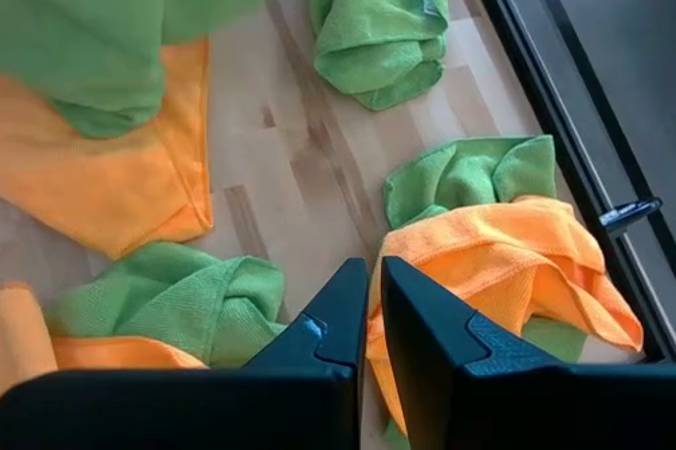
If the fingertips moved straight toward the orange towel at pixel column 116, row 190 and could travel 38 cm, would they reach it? Yes
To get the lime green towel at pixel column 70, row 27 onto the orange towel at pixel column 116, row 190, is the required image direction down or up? Down
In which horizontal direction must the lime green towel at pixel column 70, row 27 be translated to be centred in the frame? Right
